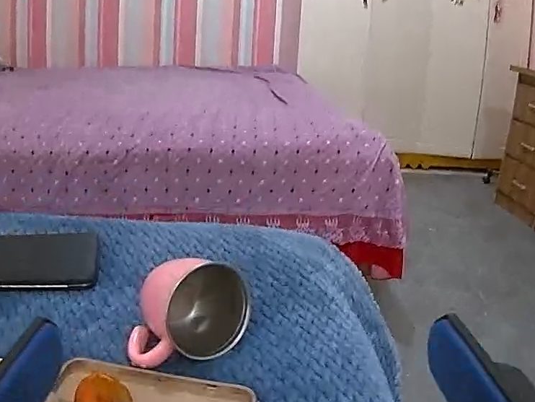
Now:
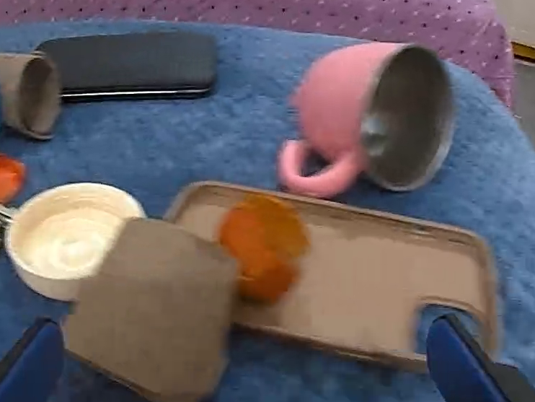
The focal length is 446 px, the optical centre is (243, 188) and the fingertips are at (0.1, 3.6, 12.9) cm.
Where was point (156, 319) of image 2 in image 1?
out of view
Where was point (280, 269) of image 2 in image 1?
out of view
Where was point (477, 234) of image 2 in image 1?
[250, 389]
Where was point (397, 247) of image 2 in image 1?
[194, 398]
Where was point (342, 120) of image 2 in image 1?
[159, 317]
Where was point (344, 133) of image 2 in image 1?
[161, 326]
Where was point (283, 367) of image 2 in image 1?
out of view
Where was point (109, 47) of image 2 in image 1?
[23, 246]
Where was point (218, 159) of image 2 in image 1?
[91, 340]
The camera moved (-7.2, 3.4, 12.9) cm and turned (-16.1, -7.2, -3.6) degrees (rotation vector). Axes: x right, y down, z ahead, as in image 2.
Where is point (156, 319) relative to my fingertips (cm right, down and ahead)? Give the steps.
Match in image 1: out of view, so can't triangulate
Estimated depth ≈ 13.5 cm
Right of the camera ≈ -2.7 cm
Down from the camera ≈ 4.2 cm
From the fingertips = (right, down, depth) - fingertips = (-2.7, 4.2, 13.5) - (0.1, 3.6, 12.9) = (-2.8, 0.6, 0.6) cm
Between the fingers? maybe
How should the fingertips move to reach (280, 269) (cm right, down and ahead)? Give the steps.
Match in image 1: out of view, so can't triangulate
Estimated depth ≈ 15.7 cm
Right of the camera = (x - centre x) * depth / focal length = (280 - 243) * 15.7 / 446 = 1.3 cm
Down from the camera = (y - centre y) * depth / focal length = (269 - 188) * 15.7 / 446 = 2.9 cm
From the fingertips = (right, down, depth) - fingertips = (1.3, 2.9, 15.7) - (0.1, 3.6, 12.9) = (1.2, -0.7, 2.8) cm
Between the fingers? no
